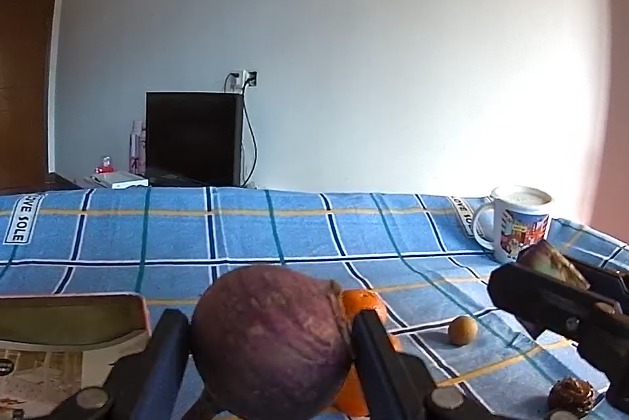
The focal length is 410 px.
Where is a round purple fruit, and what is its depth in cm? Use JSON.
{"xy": [271, 347], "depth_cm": 9.7}
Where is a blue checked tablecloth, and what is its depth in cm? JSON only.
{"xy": [281, 239], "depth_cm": 49.1}
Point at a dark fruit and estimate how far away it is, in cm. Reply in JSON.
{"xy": [572, 392], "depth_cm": 20.8}
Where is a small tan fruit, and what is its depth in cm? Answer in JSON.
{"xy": [461, 330], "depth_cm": 30.8}
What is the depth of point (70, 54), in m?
3.49
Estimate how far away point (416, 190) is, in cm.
137.8
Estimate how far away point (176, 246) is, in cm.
45.3
